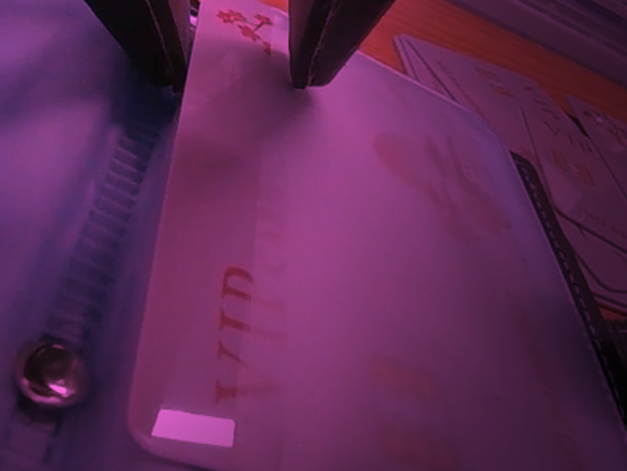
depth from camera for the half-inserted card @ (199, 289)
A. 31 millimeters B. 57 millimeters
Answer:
B
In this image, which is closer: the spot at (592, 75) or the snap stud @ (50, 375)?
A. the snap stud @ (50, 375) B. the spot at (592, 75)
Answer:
A
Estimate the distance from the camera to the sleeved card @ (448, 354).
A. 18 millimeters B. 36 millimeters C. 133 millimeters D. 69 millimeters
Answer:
D
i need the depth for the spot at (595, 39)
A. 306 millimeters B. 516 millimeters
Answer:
A
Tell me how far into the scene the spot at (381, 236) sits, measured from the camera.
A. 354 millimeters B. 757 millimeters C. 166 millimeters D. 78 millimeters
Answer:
D
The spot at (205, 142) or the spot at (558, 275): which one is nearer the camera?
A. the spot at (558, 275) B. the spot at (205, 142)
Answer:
B
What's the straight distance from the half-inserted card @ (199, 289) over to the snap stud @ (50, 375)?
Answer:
15 millimeters
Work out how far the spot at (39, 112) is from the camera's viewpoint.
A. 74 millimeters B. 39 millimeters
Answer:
A
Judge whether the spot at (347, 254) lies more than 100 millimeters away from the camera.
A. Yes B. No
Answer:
B
